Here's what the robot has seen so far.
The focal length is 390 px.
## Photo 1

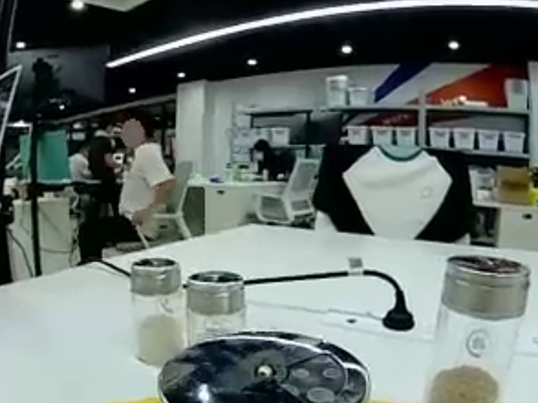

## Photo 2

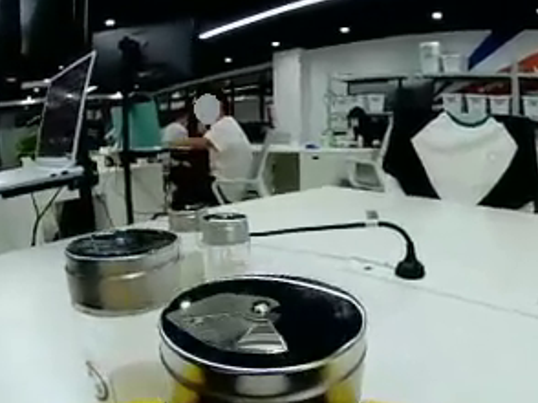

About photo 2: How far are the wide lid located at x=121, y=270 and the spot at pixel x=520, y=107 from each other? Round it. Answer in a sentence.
It's about 5.0 metres.
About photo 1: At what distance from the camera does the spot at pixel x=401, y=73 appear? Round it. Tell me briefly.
About 4.9 metres from the camera.
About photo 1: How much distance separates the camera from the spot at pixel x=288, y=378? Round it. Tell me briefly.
Depth: 0.1 metres.
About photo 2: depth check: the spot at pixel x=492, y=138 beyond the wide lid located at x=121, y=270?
yep
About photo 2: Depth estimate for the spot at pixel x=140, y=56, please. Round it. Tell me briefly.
Roughly 1.9 metres.
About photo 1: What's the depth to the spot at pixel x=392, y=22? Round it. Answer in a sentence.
Its depth is about 4.2 metres.
